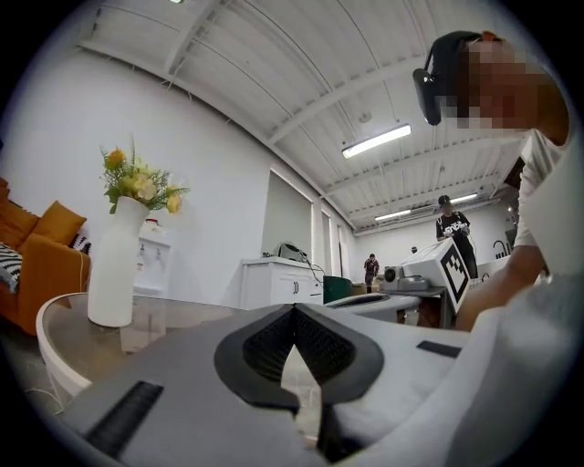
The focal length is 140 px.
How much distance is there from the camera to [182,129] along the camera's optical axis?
1155 mm

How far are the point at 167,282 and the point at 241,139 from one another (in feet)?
7.142

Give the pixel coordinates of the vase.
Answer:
[115,274]

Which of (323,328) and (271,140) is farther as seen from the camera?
(271,140)

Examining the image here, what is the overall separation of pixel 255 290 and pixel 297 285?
444 millimetres

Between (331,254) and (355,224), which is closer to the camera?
(331,254)

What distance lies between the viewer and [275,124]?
1.957 m

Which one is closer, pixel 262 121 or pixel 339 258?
pixel 262 121

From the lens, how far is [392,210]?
393.4cm

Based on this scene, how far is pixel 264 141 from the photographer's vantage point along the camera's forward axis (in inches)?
81.09

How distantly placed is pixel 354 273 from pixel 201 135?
5344 millimetres

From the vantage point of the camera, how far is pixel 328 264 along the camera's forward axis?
345.4 cm

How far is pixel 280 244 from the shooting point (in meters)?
1.747

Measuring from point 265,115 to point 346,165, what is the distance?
189.7 centimetres

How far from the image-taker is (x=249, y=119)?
1805 mm

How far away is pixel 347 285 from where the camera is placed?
2074 millimetres

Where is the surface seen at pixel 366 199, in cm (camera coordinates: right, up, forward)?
(221.8, 102.2, 379.1)

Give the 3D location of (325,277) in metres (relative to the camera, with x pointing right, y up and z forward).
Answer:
(0.506, -0.692, 2.042)
